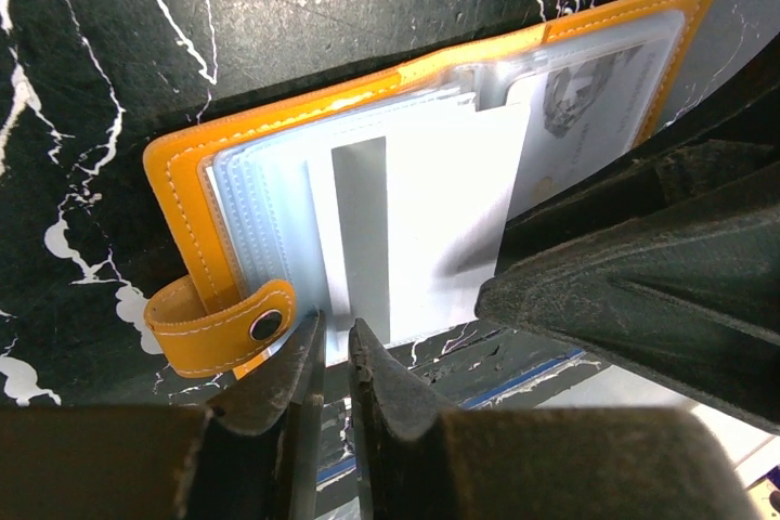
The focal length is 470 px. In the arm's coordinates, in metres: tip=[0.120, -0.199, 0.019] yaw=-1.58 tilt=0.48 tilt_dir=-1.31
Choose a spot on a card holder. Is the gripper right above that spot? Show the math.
Card holder: pixel (233, 189)
Spot straight below the gripper: (334, 320)
Offset right in the image: about -0.025 m
Offset up in the image: about 0.057 m
Image right, in the arm's axes = (cos(yaw), sin(yaw)) = (cos(-1.58), sin(-1.58)) = (-0.009, -1.000)
Image up, in the arm's axes = (-sin(yaw), cos(yaw)) = (1.000, -0.009)
Move = offset right * image right + offset up * image up = -0.025 * (-0.009, -1.000) + 0.057 * (1.000, -0.009) = (0.057, 0.024) m
New position = tip + move = (0.120, -0.199) + (0.057, 0.024) = (0.177, -0.175) m
Distance to move = sqrt(0.057^2 + 0.024^2) = 0.062 m
Lined up (within 0.02 m)? 0.062 >= 0.02, so no
